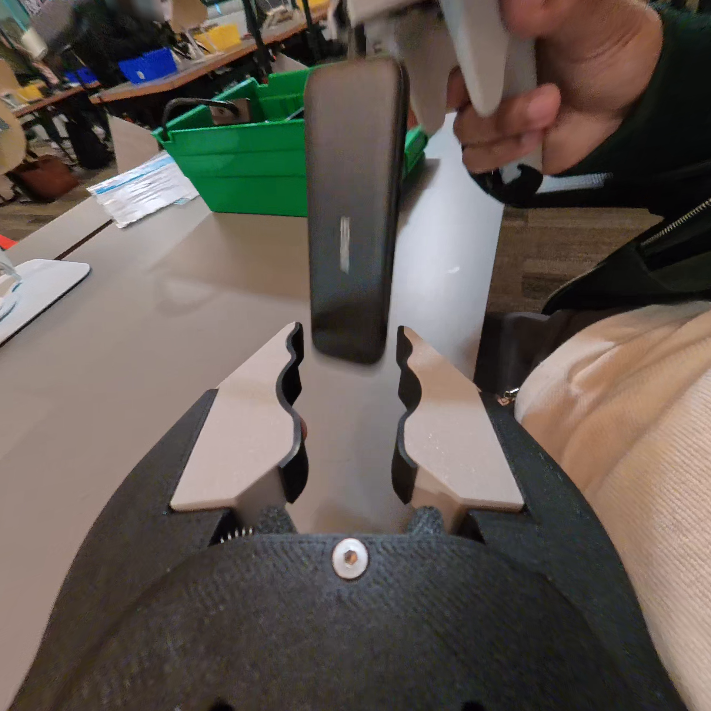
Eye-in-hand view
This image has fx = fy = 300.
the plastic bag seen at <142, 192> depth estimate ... 0.542 m.
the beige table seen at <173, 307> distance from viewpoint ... 0.310 m.
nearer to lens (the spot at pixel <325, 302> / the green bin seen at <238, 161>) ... The spot at pixel <325, 302>.
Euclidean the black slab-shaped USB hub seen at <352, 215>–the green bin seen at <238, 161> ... 0.314 m.
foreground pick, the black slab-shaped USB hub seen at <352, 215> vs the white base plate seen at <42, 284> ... The black slab-shaped USB hub.
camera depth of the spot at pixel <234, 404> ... 0.087 m.
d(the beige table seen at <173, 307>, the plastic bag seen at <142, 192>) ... 0.391 m.
